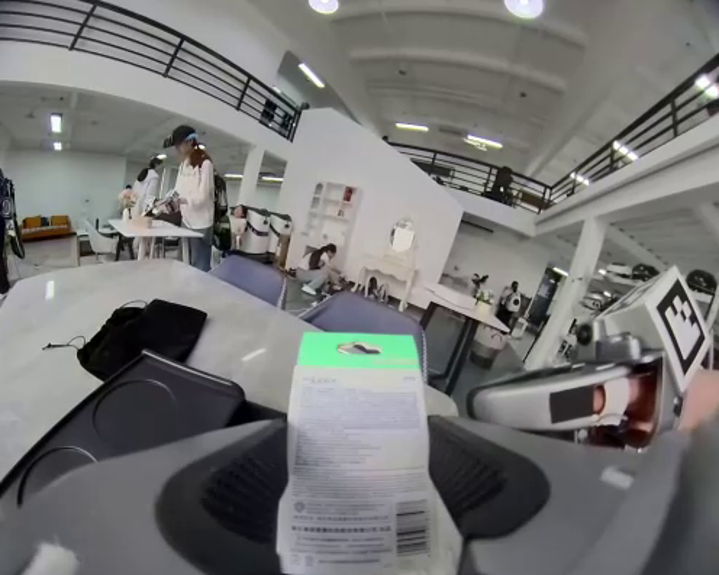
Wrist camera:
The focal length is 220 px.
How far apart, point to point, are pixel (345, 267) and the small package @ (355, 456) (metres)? ~3.91 metres
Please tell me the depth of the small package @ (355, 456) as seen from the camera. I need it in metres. ~0.08 metres
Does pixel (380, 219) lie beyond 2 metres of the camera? yes
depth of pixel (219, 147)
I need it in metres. ~3.55 metres
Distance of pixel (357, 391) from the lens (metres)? ~0.10 metres
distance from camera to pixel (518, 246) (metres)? ~4.27 metres
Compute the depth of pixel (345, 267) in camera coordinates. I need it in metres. ~3.95 metres
